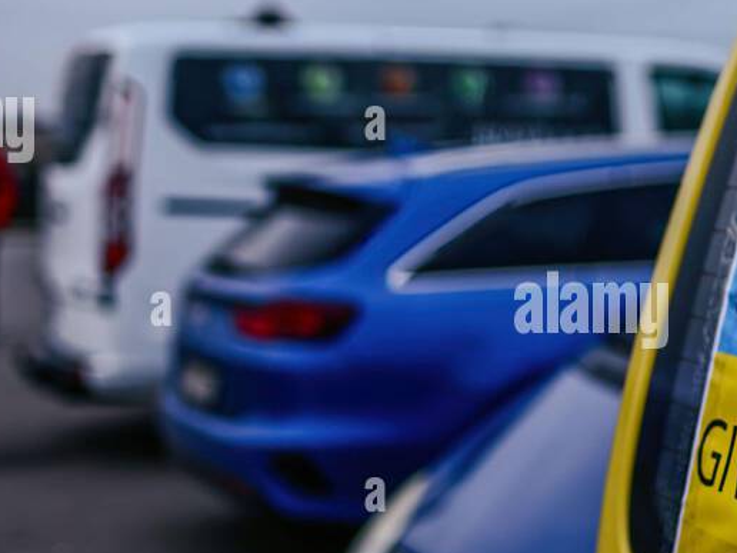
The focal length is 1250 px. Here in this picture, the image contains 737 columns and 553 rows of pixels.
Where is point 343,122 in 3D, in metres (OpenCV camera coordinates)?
(-0.14, -1.03, 8.65)

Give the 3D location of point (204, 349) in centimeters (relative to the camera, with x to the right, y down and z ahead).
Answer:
(-68, 32, 549)

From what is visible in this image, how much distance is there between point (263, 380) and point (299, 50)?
3.73m

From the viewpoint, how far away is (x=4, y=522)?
20.5 feet

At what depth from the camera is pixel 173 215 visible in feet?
25.2

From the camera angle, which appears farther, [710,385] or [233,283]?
[233,283]

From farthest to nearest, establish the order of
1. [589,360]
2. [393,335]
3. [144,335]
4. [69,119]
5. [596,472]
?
[69,119] > [144,335] > [393,335] > [589,360] > [596,472]

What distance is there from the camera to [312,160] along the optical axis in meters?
8.21

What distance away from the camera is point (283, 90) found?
27.2ft

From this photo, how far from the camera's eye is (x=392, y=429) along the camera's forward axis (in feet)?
16.6

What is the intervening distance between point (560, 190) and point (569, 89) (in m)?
3.80

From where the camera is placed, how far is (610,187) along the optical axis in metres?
5.22

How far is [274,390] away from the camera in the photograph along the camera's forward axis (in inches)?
201

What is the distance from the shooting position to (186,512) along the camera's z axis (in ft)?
21.0

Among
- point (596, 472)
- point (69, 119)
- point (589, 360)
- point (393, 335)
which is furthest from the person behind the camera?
point (69, 119)

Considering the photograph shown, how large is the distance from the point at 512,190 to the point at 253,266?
1137mm

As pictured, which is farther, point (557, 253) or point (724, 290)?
point (557, 253)

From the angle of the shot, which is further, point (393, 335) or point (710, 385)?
point (393, 335)

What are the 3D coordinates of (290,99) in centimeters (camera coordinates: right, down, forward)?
(-47, -112, 834)

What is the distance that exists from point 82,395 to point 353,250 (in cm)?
289

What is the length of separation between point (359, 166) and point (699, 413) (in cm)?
422

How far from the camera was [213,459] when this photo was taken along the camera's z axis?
5254 millimetres

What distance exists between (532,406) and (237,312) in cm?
233
